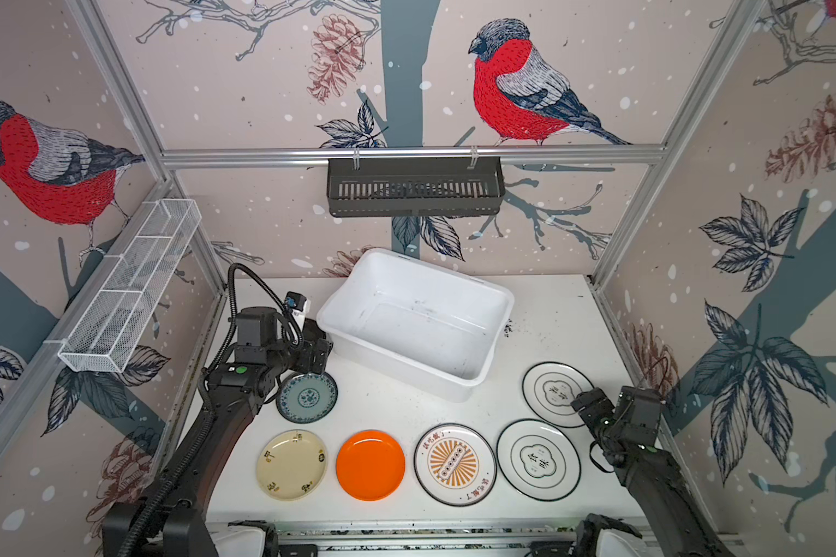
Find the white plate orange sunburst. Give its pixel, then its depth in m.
(454, 462), 0.870 m
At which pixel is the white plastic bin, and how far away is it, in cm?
(431, 325), 112.8 cm
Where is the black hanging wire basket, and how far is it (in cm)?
(398, 187), 107.1 cm
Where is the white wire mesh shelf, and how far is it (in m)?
(142, 257), 0.854 m
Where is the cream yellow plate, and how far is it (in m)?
(292, 461), 0.876 m
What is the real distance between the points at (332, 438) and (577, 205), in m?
0.89
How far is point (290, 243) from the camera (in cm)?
118.3
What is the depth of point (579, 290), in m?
1.21
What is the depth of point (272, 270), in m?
1.24
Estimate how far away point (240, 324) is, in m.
0.62
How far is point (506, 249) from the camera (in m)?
1.19
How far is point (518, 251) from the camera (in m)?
1.21
